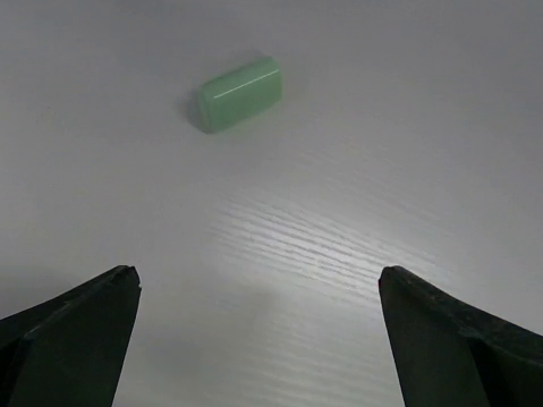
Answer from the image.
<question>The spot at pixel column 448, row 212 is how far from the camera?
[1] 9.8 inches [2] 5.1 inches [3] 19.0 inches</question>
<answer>1</answer>
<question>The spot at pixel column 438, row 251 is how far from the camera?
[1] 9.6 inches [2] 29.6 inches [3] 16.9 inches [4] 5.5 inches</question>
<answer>1</answer>
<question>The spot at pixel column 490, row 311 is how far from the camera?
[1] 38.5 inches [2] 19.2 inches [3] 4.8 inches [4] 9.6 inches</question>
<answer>4</answer>
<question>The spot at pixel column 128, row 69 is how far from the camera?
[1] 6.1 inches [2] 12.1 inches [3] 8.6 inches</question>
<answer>3</answer>
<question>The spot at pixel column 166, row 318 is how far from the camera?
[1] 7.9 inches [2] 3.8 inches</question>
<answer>1</answer>
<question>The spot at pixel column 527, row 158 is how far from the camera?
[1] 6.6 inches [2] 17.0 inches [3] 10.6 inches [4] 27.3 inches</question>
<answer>3</answer>
